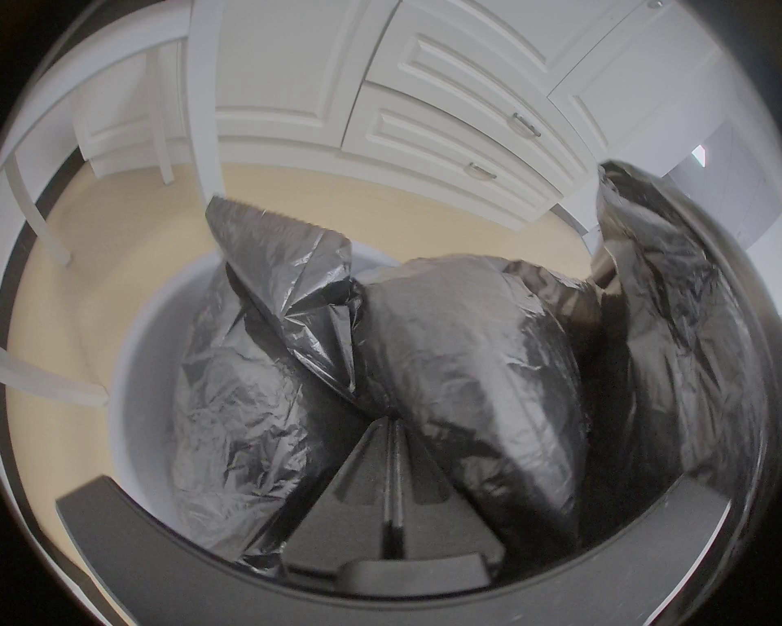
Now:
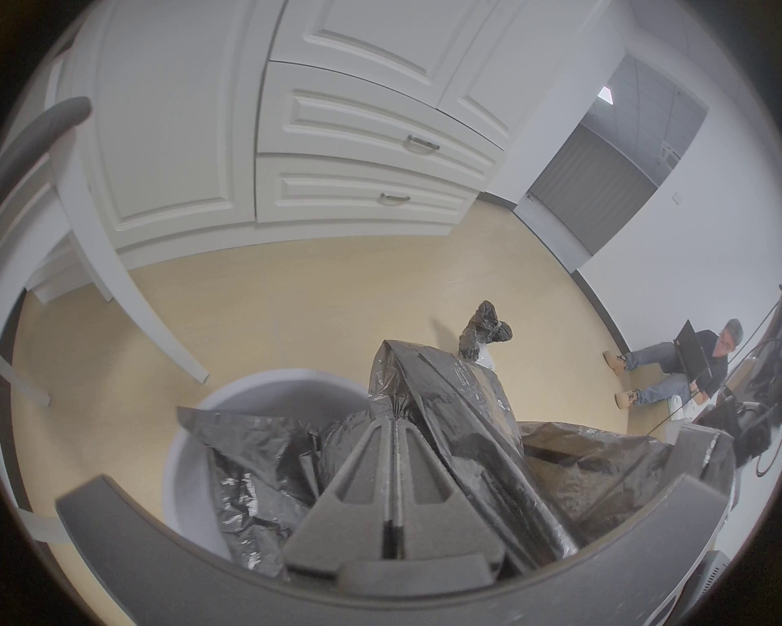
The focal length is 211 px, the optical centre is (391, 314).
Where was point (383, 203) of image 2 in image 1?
[469, 174]
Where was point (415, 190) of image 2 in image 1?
[503, 171]
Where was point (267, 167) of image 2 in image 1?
[369, 97]
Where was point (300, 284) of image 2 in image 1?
[366, 221]
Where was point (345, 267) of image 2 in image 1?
[415, 222]
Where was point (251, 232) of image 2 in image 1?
[332, 159]
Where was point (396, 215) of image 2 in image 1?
[477, 190]
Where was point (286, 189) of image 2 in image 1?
[381, 126]
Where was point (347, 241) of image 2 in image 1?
[421, 200]
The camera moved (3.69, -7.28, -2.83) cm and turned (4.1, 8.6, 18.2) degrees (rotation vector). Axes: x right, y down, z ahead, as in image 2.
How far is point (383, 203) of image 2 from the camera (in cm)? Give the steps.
Same point in image 1: (469, 174)
Lens distortion: too large to triangulate
Estimated depth ≈ 61.2 cm
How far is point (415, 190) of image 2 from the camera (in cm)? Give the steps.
Same point in image 1: (503, 171)
Lens distortion: too large to triangulate
Estimated depth ≈ 61.7 cm
